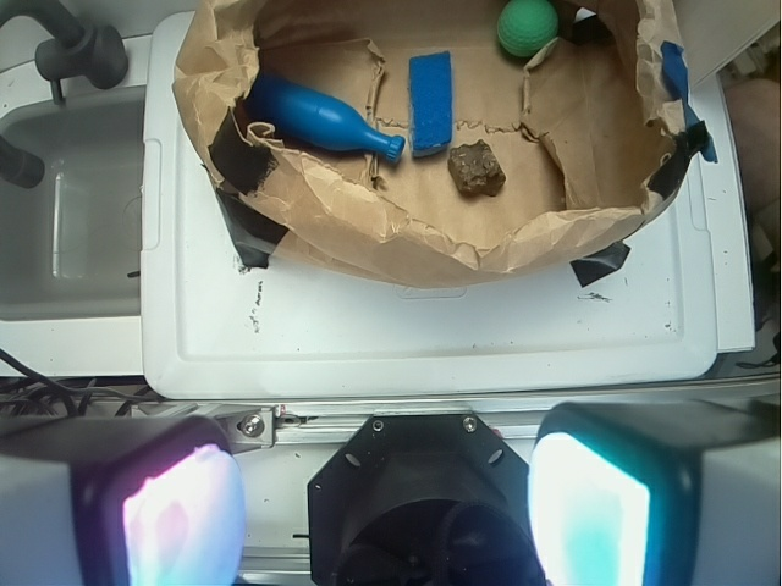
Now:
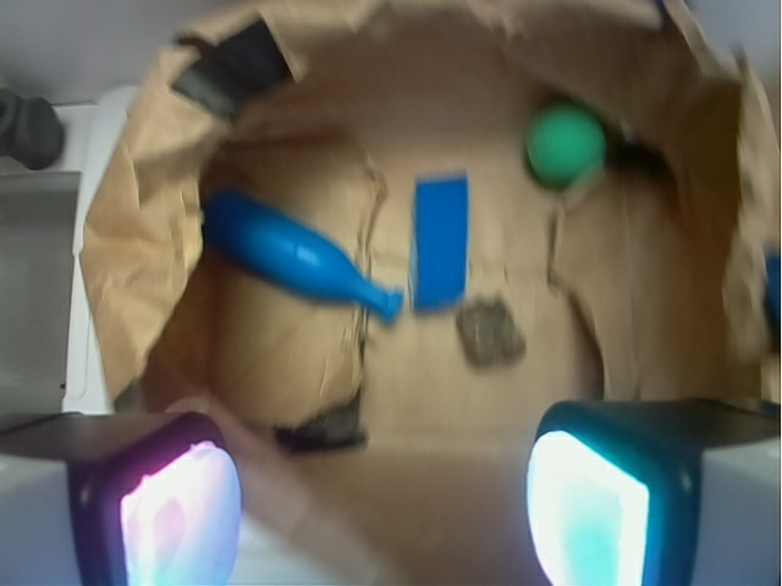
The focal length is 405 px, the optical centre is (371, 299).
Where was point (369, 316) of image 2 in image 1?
[379, 164]
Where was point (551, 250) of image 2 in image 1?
[522, 109]
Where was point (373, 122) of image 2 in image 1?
[373, 21]
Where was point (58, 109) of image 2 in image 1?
[123, 40]
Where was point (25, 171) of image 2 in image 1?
[96, 90]
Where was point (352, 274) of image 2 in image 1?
[363, 125]
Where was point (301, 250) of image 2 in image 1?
[323, 110]
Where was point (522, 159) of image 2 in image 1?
[495, 44]
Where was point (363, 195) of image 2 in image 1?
[369, 75]
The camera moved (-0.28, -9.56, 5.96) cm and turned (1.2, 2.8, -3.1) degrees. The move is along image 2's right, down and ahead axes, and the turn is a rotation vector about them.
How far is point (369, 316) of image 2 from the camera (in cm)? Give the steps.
Match in image 1: (379, 164)
Lens distortion: small
With the camera's turn undone = (379, 164) rotated by (-1.2, -2.8, 3.1) degrees = (366, 173)
Parallax in y = 173 − 316 = -143 px
Pixels from centre = 173 − 299 = -126 px
Depth = (focal length × move down − pixels from centre × move ahead) / parallax = (405 × (-9.56) − (-126) × 5.96) / (-143) = (-3871.8 − (-750.96)) / (-143) = -3120.84 / (-143) = 21.8 cm
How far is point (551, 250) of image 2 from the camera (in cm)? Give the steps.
Match in image 1: (522, 109)
Lens distortion: small
With the camera's turn undone = (522, 109) rotated by (-1.2, -2.8, 3.1) degrees = (508, 130)
Parallax in y = 130 − 250 = -120 px
Pixels from centre = 130 − 299 = -169 px
Depth = (focal length × move down − pixels from centre × move ahead) / parallax = (405 × (-9.56) − (-169) × 5.96) / (-120) = (-3871.8 − (-1007.24)) / (-120) = -2864.56 / (-120) = 23.9 cm
